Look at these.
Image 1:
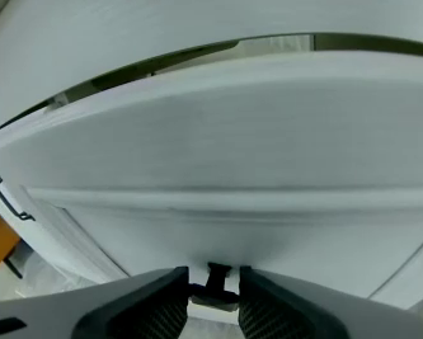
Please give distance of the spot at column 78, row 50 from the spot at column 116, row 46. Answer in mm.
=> Around 31 mm
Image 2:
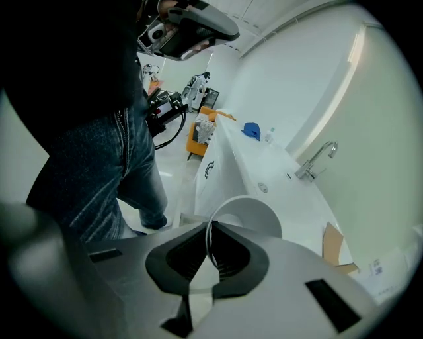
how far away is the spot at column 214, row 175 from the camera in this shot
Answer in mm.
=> Around 516 mm
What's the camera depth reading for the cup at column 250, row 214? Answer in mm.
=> Around 122 mm
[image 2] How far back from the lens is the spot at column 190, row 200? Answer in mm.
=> Around 1015 mm
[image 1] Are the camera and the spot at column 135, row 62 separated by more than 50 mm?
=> Yes
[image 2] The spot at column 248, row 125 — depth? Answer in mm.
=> Around 653 mm
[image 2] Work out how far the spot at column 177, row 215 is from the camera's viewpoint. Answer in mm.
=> Around 253 mm
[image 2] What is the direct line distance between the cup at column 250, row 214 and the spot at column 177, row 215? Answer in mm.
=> Around 206 mm
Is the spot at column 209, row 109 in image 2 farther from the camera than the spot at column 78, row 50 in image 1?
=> Yes
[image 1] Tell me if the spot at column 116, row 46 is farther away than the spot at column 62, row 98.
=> No
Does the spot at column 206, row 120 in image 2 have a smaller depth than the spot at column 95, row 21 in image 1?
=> No
